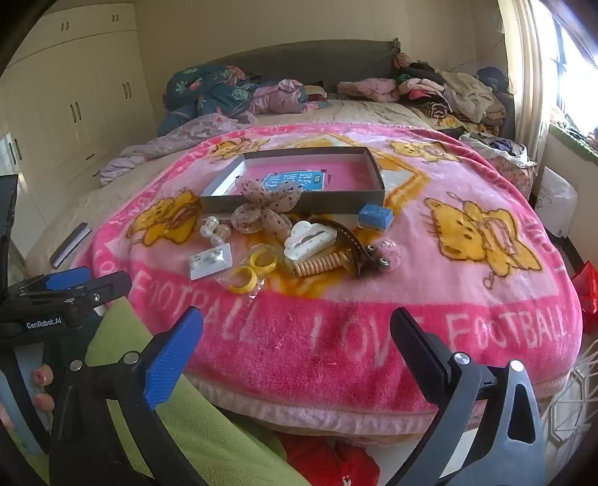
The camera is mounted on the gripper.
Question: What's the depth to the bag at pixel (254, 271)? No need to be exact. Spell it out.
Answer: Twenty-eight centimetres

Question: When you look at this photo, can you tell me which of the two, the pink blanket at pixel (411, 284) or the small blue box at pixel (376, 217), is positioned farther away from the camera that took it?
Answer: The small blue box

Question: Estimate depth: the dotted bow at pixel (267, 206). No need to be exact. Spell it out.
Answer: Thirty-two centimetres

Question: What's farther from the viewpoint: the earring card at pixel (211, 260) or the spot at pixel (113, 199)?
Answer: The spot at pixel (113, 199)

